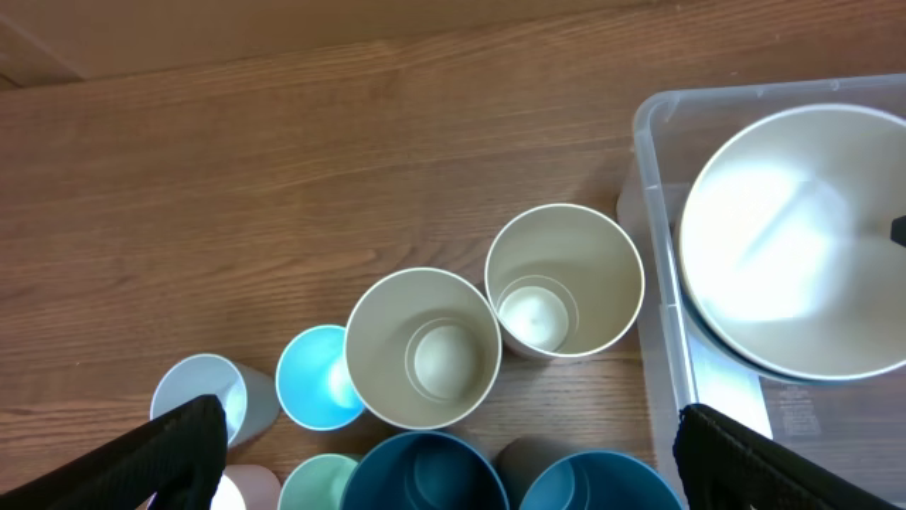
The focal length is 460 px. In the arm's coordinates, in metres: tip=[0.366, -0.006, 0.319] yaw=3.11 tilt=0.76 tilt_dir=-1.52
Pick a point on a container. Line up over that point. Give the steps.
Container: pixel (838, 422)
Spot straight below the gripper: (475, 407)
Error right in the image ≈ 0.298 m
Error up in the image ≈ -0.013 m
Image right, in the arm's axes = (cos(yaw), sin(yaw)) = (cos(3.11), sin(3.11)) = (-1.000, 0.032)
Image up, in the arm's axes = (-sin(yaw), cos(yaw)) = (-0.032, -1.000)
Move = error right × image right + error up × image up = 0.298 × (-1.000, 0.032) + (-0.013) × (-0.032, -1.000) = (-0.298, 0.023) m
Target = tip + move = (0.366, -0.006) + (-0.298, 0.023) = (0.068, 0.017) m
Distance to move = √((-0.298)² + 0.023²) = 0.299 m
Already lined up (within 0.02 m)? 0.299 ≥ 0.02, so no
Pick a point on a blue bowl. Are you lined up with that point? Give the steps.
Blue bowl: pixel (322, 404)
Spot straight below the gripper: (475, 407)
Error right in the image ≈ -0.127 m
Error up in the image ≈ -0.001 m
Image right, in the arm's axes = (cos(yaw), sin(yaw)) = (cos(3.11), sin(3.11)) = (-1.000, 0.032)
Image up, in the arm's axes = (-sin(yaw), cos(yaw)) = (-0.032, -1.000)
Move = error right × image right + error up × image up = -0.127 × (-1.000, 0.032) + (-0.001) × (-0.032, -1.000) = (0.127, -0.003) m
Target = tip + move = (0.366, -0.006) + (0.127, -0.003) = (0.493, -0.009) m
Distance to move = √(0.127² + (-0.003)²) = 0.127 m
Lined up (within 0.02 m)? 0.127 ≥ 0.02, so no
